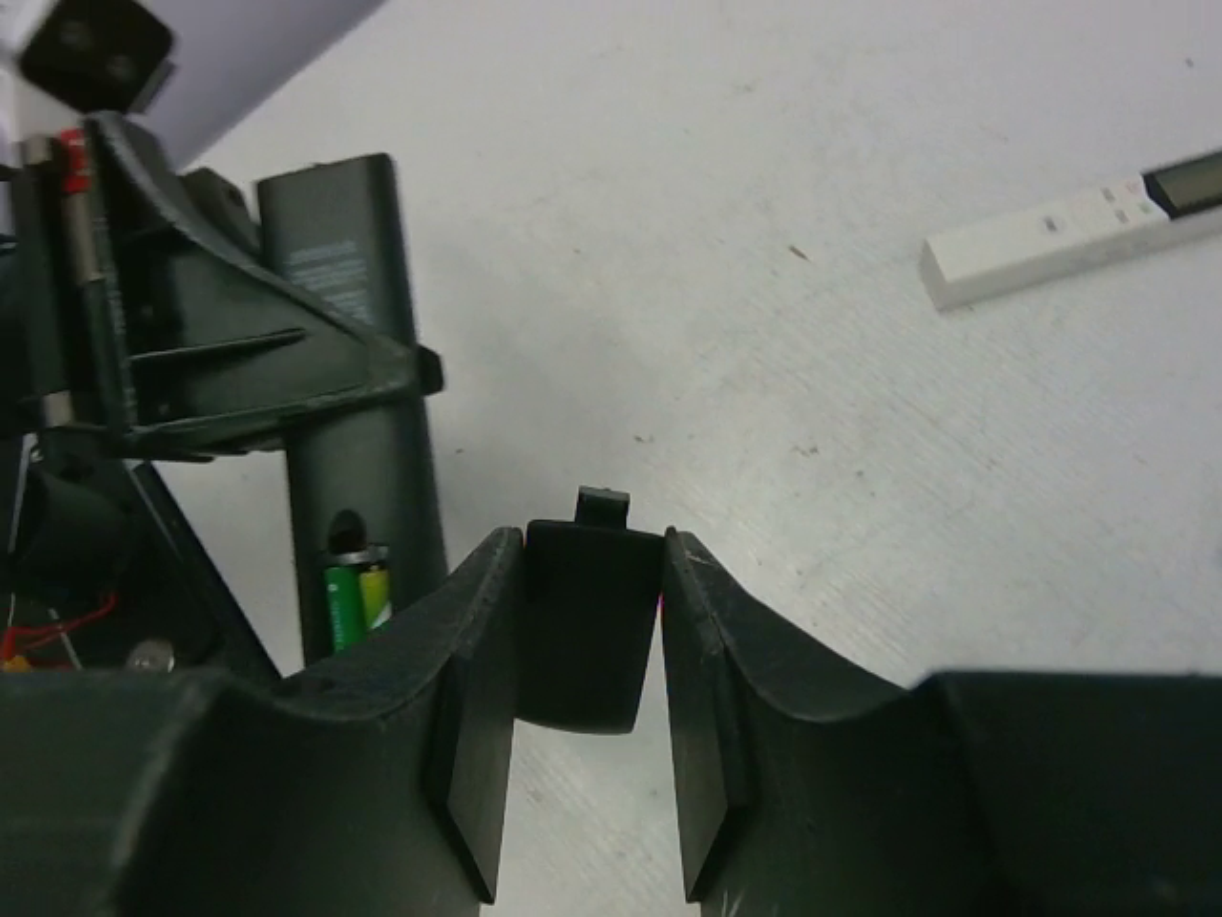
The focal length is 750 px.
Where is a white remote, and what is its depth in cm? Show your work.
Pixel: (1152, 211)
Edge pixels: (1067, 197), (1087, 269)
Span in pixels = sqrt((1087 - 1067)^2 + (269 - 197)^2) = 75 px
Physical span: about 3.5 cm
Depth = focal length * physical span / span in pixels = 750 * 3.5 / 75 = 35.0 cm
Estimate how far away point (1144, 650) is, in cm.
29.4
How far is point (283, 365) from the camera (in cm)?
22.6
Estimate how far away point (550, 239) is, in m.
0.443
